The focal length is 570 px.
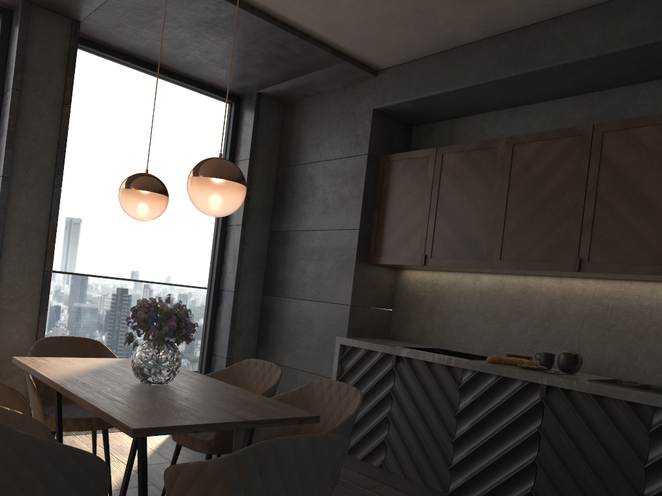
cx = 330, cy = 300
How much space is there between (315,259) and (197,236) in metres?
1.15

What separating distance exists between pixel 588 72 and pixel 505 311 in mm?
1592

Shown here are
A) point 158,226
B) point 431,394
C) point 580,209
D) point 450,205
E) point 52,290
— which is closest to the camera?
point 580,209

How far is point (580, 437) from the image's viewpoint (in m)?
3.00

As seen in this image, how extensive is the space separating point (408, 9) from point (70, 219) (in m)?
2.90

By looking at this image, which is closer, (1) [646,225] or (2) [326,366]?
(1) [646,225]

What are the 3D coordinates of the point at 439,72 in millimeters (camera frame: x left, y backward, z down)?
(-765, -4007, -1604)

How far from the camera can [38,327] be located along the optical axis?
4.06 meters

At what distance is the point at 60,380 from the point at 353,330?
2.51 metres

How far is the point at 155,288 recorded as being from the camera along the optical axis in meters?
4.93

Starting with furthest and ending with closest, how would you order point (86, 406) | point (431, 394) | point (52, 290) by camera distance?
point (52, 290) → point (431, 394) → point (86, 406)

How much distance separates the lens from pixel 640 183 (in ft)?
10.1

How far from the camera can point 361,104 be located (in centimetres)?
458

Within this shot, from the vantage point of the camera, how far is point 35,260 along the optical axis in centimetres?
404

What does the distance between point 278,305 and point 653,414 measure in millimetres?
3185

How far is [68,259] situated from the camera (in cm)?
444

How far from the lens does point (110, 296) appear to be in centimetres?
468

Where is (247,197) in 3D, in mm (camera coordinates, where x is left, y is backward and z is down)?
(752, -5129, -926)

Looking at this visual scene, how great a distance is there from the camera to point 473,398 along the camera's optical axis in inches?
137

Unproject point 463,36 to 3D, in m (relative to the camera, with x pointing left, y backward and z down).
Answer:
(-0.87, -3.76, -1.74)

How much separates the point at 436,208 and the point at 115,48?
282cm

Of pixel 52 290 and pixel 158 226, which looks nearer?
pixel 52 290

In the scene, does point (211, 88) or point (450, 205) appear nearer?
point (450, 205)
